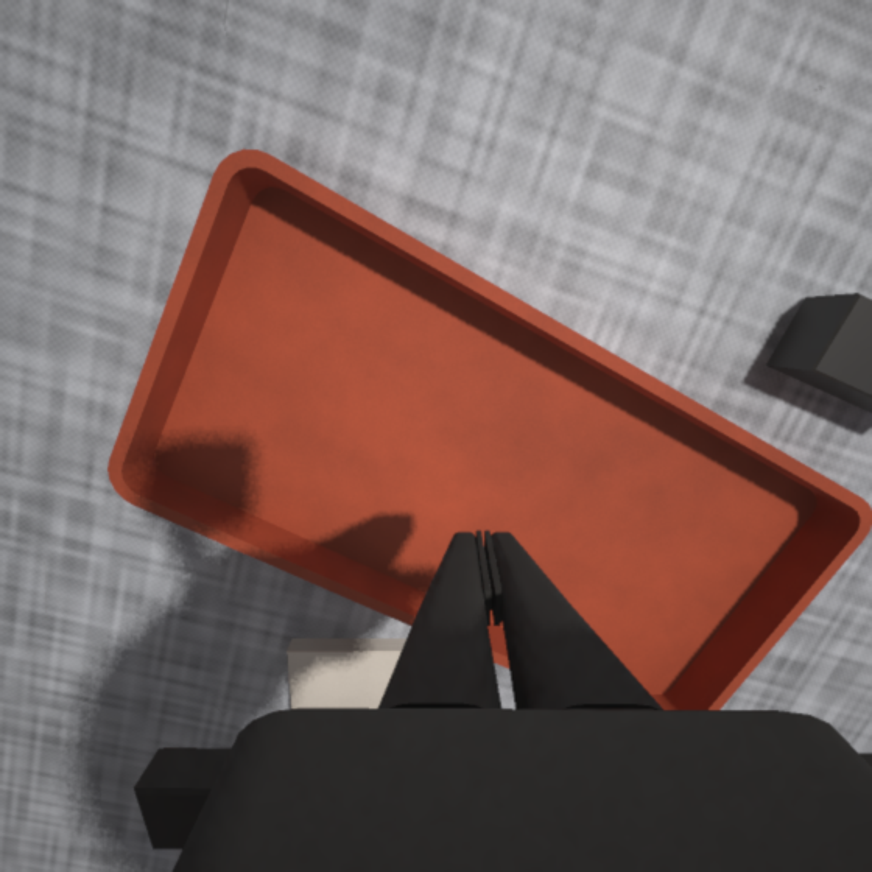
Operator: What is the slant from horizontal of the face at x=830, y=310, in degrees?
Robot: 90°
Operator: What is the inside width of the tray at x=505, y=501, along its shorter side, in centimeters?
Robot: 12.2 cm
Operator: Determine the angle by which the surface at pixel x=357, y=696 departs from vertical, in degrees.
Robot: 90°
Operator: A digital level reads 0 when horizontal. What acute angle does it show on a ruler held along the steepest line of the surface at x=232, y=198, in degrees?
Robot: 90°
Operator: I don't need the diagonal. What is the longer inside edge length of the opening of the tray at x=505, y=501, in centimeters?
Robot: 26.4 cm
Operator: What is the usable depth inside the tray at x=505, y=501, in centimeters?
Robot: 1.9 cm
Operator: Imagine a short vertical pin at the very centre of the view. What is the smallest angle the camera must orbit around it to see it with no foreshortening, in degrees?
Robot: 75°
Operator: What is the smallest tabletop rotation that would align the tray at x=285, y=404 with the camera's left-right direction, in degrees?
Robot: 28°
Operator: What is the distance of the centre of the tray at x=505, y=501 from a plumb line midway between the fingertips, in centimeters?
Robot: 1.6 cm
